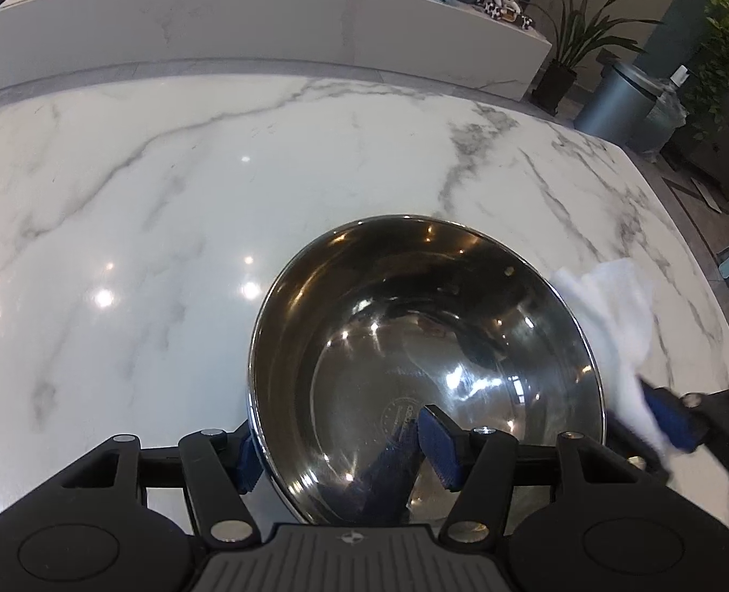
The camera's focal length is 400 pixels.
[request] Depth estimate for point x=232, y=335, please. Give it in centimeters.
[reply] That's 18.0 cm.
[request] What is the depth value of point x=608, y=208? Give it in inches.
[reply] 14.0 in from the camera.
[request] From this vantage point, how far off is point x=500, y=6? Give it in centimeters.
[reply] About 110.0 cm from the camera.
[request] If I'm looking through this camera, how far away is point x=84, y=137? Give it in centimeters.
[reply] Its depth is about 22.4 cm.
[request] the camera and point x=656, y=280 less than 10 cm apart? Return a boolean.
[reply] False
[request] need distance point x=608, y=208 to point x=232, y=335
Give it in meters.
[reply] About 0.377 m, straight-line.
